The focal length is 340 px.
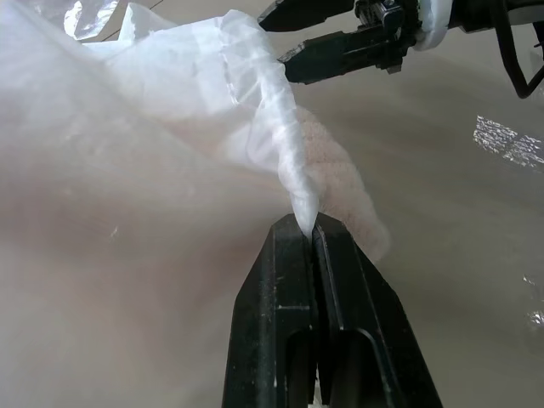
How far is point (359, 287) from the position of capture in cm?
6.3

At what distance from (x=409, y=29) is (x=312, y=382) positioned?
17.1 centimetres

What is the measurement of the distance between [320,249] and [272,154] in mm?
38

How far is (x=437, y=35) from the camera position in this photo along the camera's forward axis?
164 millimetres

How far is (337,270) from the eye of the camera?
65 mm

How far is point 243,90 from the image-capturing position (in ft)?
0.380

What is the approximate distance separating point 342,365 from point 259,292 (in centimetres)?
2.0

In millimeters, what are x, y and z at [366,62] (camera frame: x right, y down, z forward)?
(49, -76, 176)

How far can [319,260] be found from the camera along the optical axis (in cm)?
6.9

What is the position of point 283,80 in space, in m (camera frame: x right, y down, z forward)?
(0.003, -0.039, 0.103)

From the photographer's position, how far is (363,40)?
168 mm

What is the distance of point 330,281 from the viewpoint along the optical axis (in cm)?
6.4

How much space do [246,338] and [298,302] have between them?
0.011 metres

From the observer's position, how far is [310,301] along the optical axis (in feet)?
0.197

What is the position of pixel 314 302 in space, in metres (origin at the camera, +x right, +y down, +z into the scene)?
(0.007, 0.017, 0.060)

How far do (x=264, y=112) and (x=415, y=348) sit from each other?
7.4 cm

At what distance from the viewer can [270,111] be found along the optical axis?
0.324 ft
